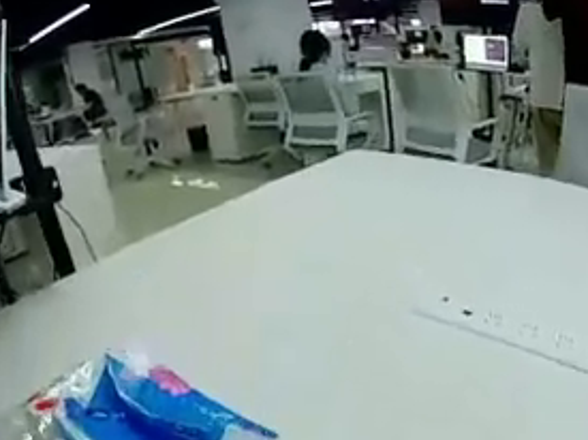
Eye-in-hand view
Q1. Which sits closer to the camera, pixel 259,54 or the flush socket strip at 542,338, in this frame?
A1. the flush socket strip at 542,338

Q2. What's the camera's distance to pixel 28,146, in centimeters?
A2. 63.4 cm

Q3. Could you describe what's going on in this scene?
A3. This is an office-like room seen from across a large white tabletop, with a shiny blue plastic packet in the near corner and a strip of sockets set into the surface. Beyond it are white office chairs, desks and a lit screen. A few people can be seen in the background.

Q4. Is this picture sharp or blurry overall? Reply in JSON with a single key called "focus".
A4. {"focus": "blurry"}

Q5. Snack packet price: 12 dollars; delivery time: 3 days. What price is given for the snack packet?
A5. The snack packet's price is given as 12 dollars.

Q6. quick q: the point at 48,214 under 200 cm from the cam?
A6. yes

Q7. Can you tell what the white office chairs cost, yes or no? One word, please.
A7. No

